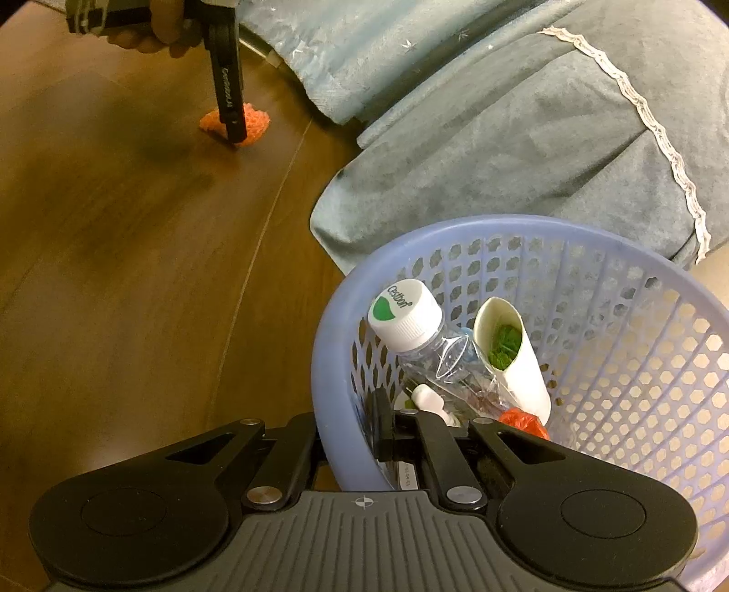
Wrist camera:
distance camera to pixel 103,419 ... 12.1 centimeters
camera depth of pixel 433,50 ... 42.3 centimeters
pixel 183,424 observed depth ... 15.2 centimeters
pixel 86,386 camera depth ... 12.1 centimeters
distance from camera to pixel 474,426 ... 8.5 centimeters
